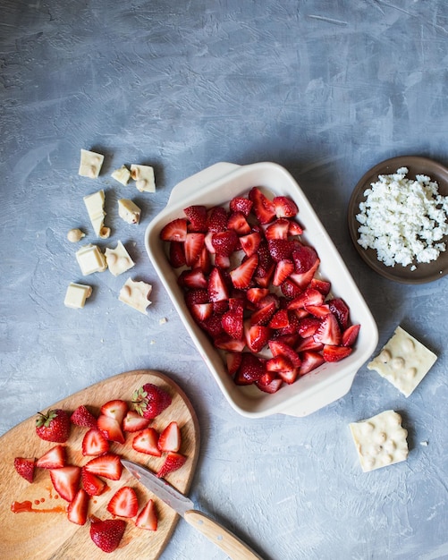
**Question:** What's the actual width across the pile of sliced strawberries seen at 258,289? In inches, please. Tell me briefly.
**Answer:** Maybe 5.3in.

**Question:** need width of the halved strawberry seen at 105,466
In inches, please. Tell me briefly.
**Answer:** Just about 1.0in.

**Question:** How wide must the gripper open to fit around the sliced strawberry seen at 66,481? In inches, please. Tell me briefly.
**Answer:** 1.1in or so.

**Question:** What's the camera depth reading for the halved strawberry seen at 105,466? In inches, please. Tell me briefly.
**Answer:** About 31.8in.

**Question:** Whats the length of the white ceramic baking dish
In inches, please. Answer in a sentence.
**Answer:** I make the white ceramic baking dish about 10.0in.

